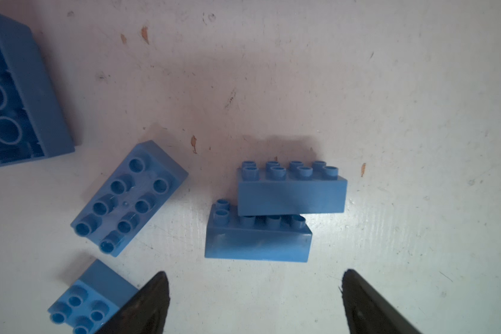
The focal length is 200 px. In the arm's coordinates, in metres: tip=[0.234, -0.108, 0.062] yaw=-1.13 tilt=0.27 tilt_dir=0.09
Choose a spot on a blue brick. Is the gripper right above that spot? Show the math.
Blue brick: pixel (273, 237)
Where the gripper would land: (246, 252)
Gap right in the picture ≈ 0.016 m
Gap up in the picture ≈ 0.008 m
Picture right, in the arm's axes = (cos(yaw), sin(yaw)) = (cos(-1.13), sin(-1.13)) = (0.427, -0.904)
Picture up, in the arm's axes = (-sin(yaw), cos(yaw)) = (0.904, 0.427)
Move = gap right × picture right + gap up × picture up = 0.016 × (0.427, -0.904) + 0.008 × (0.904, 0.427) = (0.014, -0.011) m
Target = tip + move = (0.234, -0.108) + (0.014, -0.011) = (0.248, -0.119) m
Distance to move = √(0.014² + (-0.011)²) = 0.018 m
Lined up (within 0.02 m)? 0.018 < 0.02, so yes
